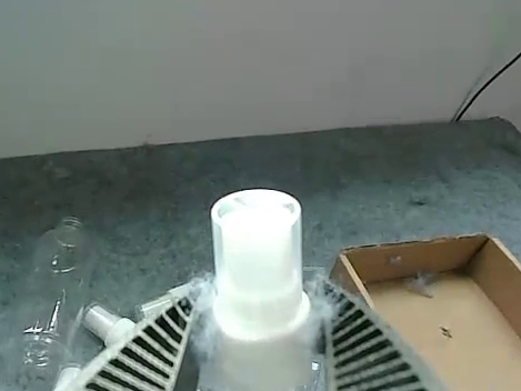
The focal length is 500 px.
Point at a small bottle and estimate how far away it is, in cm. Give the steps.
Pixel: (54, 302)
Endpoints: (26, 293), (86, 303)
Apparent size = sqrt((86 - 26)^2 + (303 - 293)^2) = 61 px
Real size ≈ 4.1 cm
Distance = focal length * real size / apparent size = 500 * 4.1 / 61 = 33.6 cm
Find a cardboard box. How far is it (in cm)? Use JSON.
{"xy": [516, 364], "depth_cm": 38.0}
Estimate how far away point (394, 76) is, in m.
0.56
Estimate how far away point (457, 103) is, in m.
0.64
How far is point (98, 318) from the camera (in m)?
0.32
